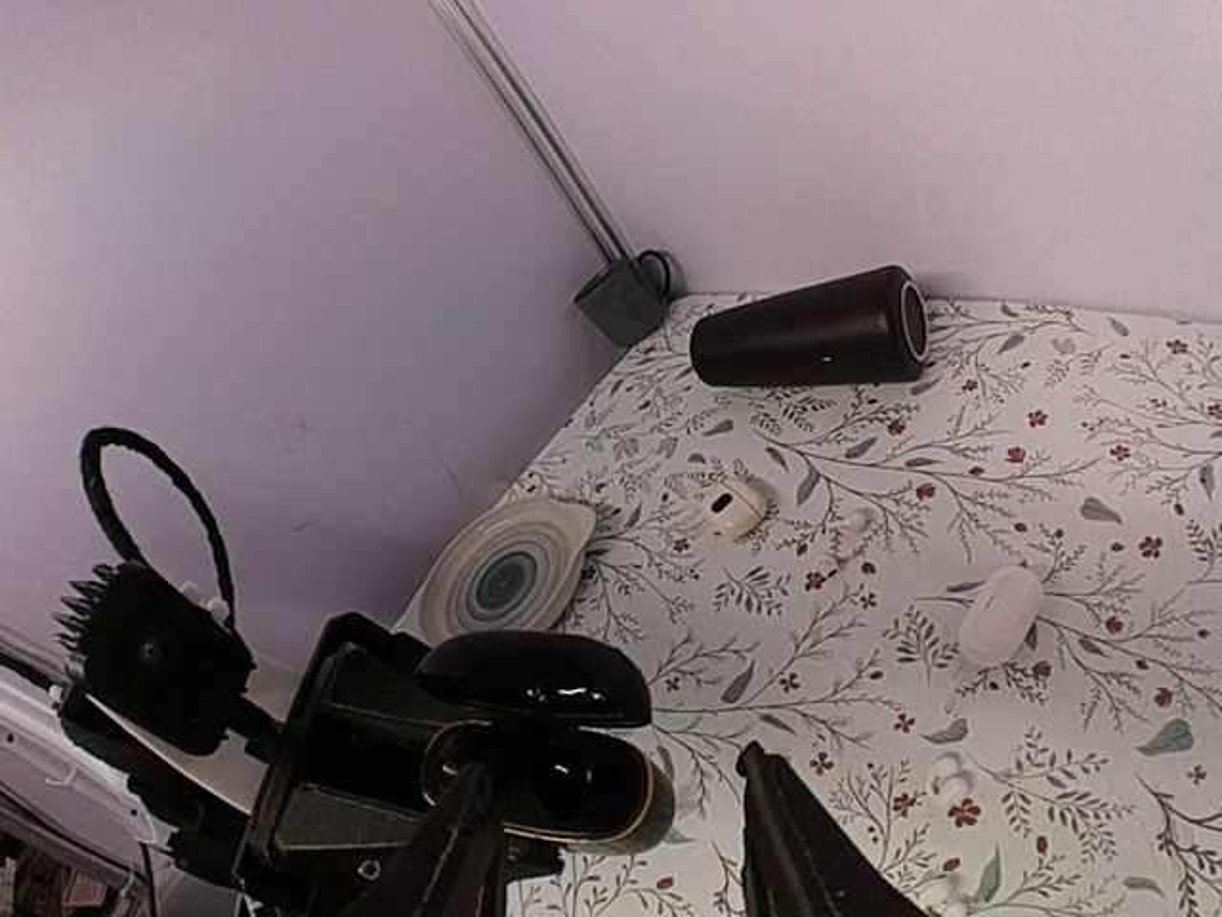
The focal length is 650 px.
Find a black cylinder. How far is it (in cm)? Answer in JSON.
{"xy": [850, 329], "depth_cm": 49.0}
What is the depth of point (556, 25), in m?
0.596
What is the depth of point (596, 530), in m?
0.603
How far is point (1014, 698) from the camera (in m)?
0.304
